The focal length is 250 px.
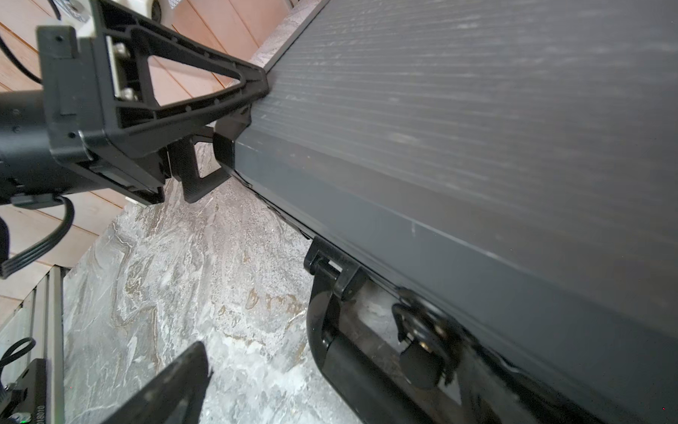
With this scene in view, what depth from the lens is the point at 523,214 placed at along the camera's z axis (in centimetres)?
6.2

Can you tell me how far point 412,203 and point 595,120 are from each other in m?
0.05

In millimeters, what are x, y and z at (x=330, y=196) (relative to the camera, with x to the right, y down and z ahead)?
(-4, -6, 101)

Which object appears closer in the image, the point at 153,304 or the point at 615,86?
the point at 615,86

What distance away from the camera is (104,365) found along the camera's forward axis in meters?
0.26

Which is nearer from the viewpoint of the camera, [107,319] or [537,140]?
[537,140]

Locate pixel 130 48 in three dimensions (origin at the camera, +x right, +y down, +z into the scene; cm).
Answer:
(-11.0, -8.1, 13.1)

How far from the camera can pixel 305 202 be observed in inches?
4.47

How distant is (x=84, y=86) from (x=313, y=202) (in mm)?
124

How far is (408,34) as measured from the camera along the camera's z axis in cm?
12.4

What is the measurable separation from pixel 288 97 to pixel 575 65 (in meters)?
0.13

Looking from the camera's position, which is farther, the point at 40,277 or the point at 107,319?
the point at 40,277

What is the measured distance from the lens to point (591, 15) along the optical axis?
81mm

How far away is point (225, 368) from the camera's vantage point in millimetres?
195

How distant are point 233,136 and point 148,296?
24.4 cm

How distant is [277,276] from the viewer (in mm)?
217

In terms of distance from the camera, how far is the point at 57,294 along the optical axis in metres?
0.40

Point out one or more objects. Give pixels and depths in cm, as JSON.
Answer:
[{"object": "black handle", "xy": [358, 372], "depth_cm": 13.0}]
